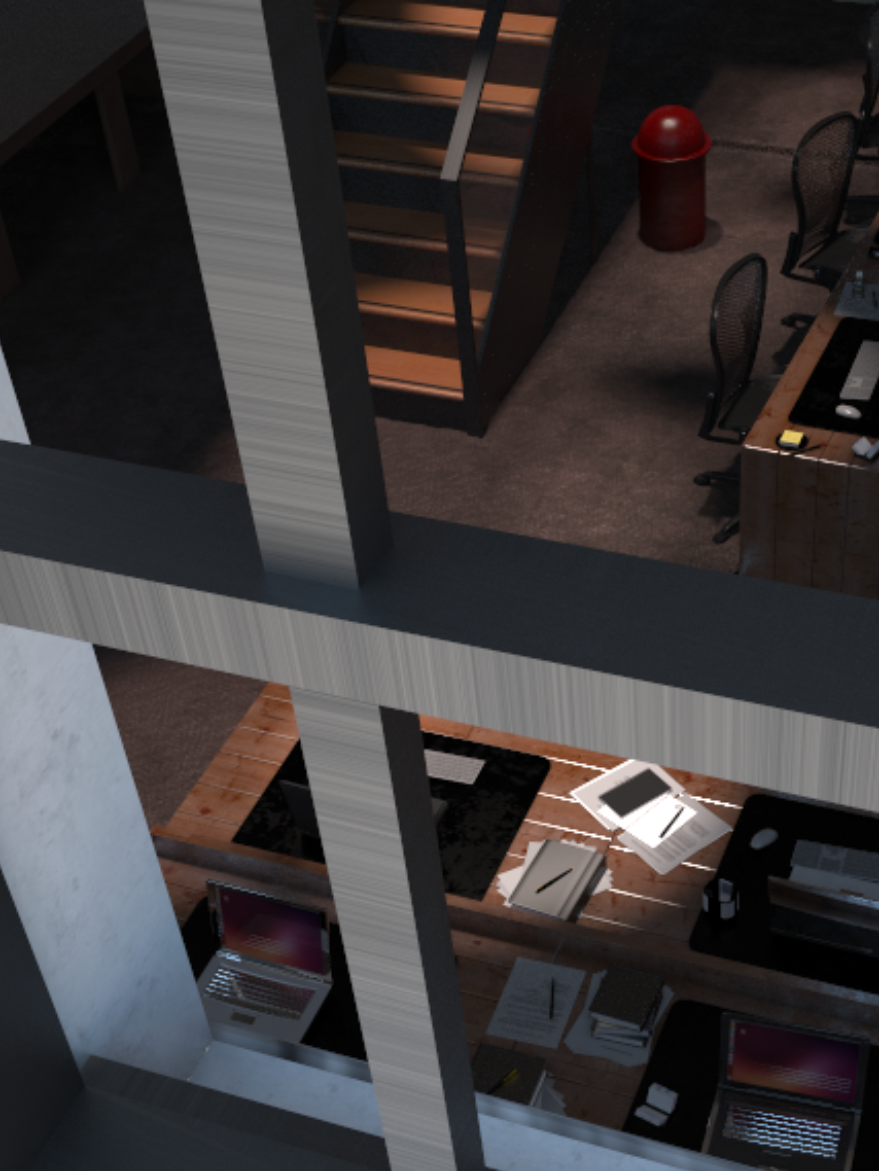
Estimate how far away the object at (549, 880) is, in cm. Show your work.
Edges: (523, 865), (595, 886)
True size ≈ 22.9 cm
Size in pixels = √((595 − 523)² + (886 − 865)²) = 75 px
Focal length ≈ 1830 px
Distance = focal length × true size ÷ size in pixels = 1830 × 22.9 ÷ 75 = 558.8 cm
